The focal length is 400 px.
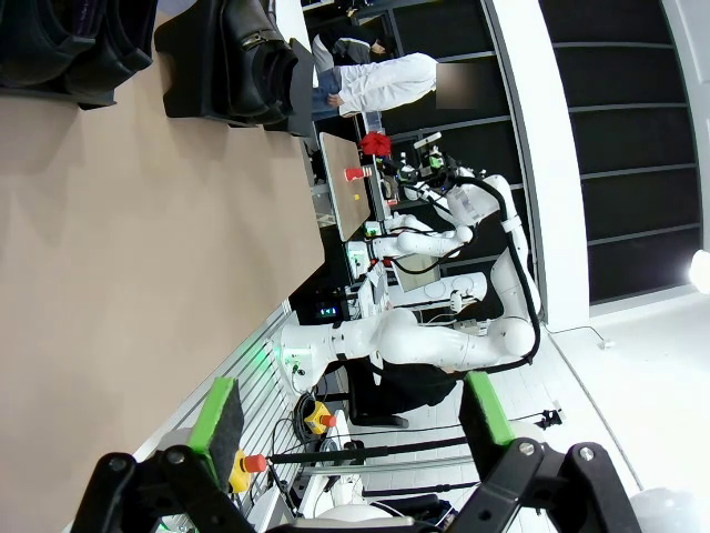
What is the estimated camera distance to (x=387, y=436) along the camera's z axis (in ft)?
9.222

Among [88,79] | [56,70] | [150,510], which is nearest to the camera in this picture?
[150,510]

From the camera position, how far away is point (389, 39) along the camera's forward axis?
3.727m

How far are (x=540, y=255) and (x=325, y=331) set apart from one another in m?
3.417

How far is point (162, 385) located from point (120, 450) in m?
0.111

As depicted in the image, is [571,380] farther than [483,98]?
No

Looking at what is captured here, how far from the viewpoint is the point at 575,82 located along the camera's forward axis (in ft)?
10.748

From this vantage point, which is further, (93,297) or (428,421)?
(428,421)

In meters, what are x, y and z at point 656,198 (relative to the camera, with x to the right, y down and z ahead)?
(3.227, -0.794, 3.395)

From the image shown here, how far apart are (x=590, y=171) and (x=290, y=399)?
3.770m

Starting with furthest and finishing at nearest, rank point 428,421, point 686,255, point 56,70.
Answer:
point 686,255 → point 428,421 → point 56,70

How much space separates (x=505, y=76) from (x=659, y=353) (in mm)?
3073

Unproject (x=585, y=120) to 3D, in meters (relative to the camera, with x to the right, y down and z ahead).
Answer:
(2.311, -1.520, 3.368)

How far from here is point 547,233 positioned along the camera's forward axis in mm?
3758

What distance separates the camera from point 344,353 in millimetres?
1110

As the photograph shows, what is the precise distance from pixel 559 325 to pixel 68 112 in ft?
14.709

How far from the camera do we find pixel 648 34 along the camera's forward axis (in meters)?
2.848

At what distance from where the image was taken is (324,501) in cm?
109.6

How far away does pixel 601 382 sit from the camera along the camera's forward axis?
2.847 m

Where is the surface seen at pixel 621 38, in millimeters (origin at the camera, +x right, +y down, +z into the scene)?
(2746, -2400, 2960)

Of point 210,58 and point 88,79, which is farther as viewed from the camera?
point 210,58

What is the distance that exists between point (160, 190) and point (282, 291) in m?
0.428

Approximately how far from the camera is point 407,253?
2173 millimetres
